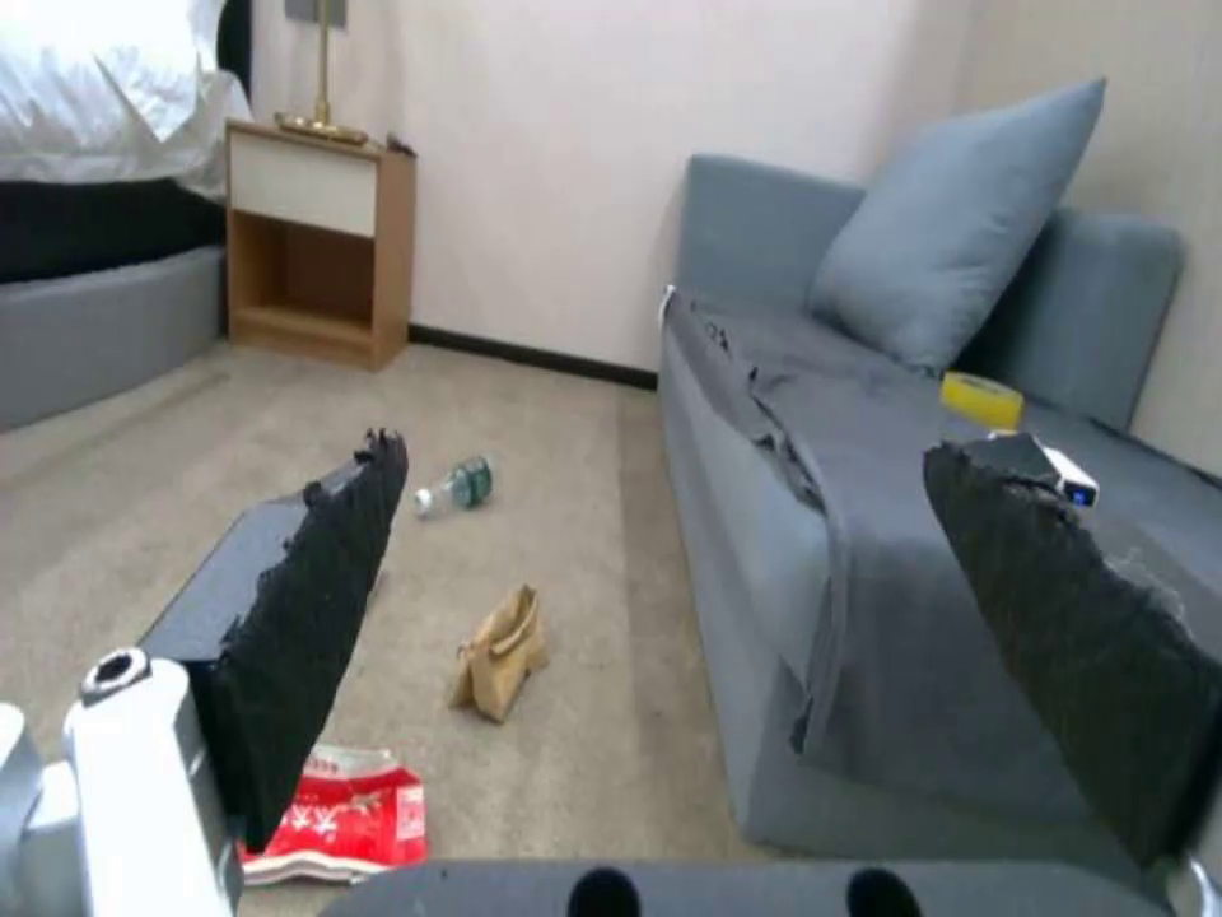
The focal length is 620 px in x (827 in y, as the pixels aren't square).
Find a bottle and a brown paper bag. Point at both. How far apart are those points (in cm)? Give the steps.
Bottle: pixel (465, 488), depth ≈ 115.9 cm
Brown paper bag: pixel (507, 647), depth ≈ 79.3 cm
Difference across the image ≈ 19.9 cm
Depth difference = 115.9 - 79.3 = 36.6 cm
Total distance = √(difference across the image² + depth difference²) = √(19.9² + 36.6²) = 41.7 cm
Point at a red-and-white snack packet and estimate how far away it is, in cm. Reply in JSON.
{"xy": [354, 819], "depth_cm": 58.7}
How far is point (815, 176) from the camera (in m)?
1.783
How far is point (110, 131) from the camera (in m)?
1.212
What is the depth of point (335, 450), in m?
1.267
